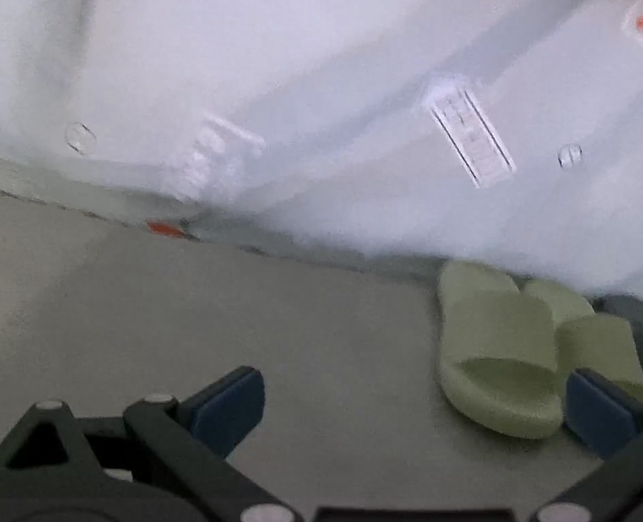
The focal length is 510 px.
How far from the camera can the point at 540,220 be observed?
55.7 cm

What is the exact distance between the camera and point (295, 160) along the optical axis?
528 mm

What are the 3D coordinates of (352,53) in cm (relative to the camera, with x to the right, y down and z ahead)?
(2.4, -20.3, 46.5)

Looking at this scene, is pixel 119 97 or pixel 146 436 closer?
pixel 146 436

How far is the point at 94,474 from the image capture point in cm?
7.2

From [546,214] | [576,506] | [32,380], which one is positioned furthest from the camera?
[546,214]

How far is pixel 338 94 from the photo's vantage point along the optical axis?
0.49 meters

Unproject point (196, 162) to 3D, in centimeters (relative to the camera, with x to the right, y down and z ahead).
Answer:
(-13.7, -10.4, 52.9)

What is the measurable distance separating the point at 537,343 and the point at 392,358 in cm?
13.6

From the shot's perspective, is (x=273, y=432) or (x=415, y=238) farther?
(x=415, y=238)

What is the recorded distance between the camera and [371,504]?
12.71 inches

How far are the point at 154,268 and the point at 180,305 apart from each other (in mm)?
62

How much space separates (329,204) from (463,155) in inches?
6.12

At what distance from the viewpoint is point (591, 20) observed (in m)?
0.42

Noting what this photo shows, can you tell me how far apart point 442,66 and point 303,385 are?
0.33 m

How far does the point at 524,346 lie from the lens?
41.8 centimetres

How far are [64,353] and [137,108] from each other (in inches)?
10.45

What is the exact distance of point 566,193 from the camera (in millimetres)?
536

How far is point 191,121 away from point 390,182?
0.22m

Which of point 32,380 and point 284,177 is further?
point 284,177

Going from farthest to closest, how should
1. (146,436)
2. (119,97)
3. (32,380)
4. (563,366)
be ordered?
(119,97), (563,366), (32,380), (146,436)

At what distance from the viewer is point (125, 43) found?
0.46 metres

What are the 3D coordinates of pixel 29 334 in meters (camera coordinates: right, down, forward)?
(-0.248, 0.061, 0.369)
